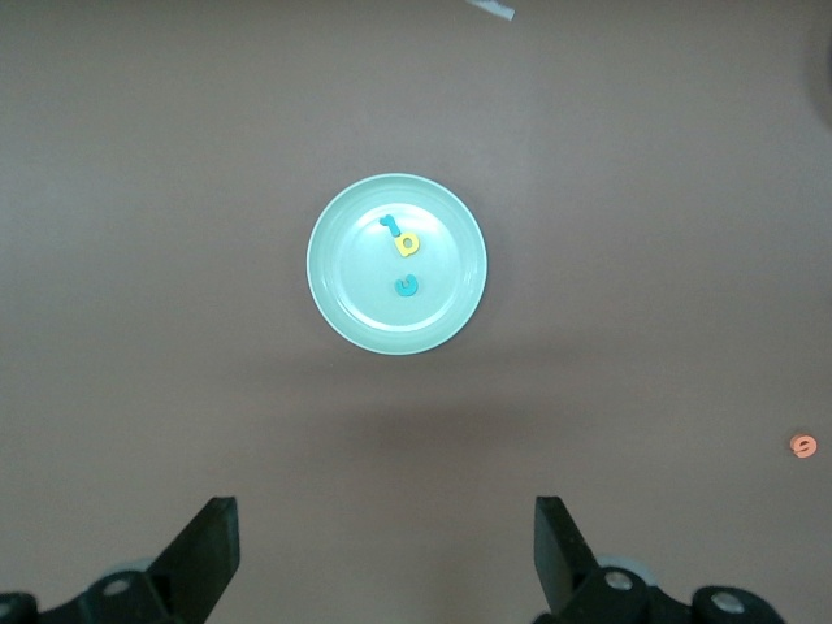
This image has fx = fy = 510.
Operator: does the green plate located at [352, 299] fall within 85 cm of gripper tips
Robot: yes
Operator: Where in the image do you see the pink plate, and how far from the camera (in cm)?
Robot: not in frame
